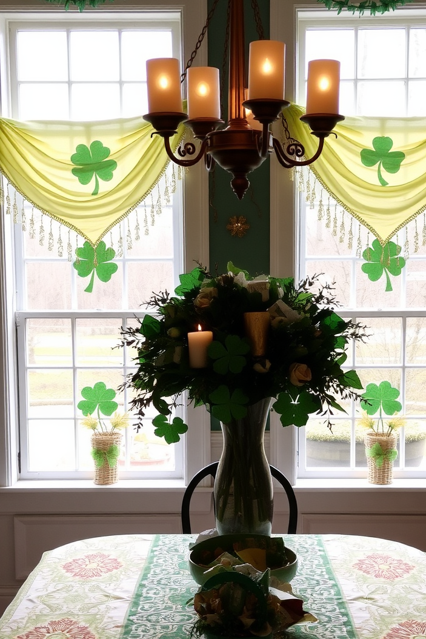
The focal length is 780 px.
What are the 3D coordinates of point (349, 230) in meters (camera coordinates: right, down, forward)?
(0.62, -0.40, 3.53)

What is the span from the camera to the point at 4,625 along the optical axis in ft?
5.73

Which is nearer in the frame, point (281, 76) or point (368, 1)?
point (281, 76)

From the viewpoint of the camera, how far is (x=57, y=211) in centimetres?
347

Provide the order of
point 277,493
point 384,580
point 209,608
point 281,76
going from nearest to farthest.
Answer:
point 209,608 < point 281,76 < point 384,580 < point 277,493

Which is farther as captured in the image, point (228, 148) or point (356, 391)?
point (356, 391)

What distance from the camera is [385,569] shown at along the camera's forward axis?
2.04m

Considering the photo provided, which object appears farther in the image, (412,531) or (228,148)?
(412,531)

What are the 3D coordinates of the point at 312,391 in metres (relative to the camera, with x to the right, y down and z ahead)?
(0.23, 0.16, 1.75)

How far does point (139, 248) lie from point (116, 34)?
0.96 m

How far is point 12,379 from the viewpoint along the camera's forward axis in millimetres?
3577

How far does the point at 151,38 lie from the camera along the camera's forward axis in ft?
11.8

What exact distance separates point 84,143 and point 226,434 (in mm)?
2074

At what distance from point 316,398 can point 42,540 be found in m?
2.25

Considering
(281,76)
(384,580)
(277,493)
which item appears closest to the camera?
(281,76)

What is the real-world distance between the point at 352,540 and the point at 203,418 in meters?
1.31

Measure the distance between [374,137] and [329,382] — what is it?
200cm

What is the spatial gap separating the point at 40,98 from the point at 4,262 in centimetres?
78

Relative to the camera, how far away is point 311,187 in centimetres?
346

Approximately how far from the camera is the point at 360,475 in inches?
143

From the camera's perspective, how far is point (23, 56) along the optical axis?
3.63 m

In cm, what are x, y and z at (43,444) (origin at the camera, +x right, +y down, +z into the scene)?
(-81, 60, 371)

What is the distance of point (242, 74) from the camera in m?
1.75
